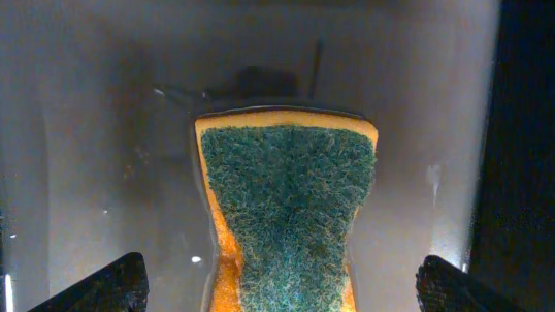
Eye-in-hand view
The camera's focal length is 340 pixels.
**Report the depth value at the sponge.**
Estimated at 0.096 meters.

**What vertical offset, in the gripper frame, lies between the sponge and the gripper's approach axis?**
Just 0.029 meters up.

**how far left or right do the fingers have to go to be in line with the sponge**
For the sponge: 0.002 meters to the right.

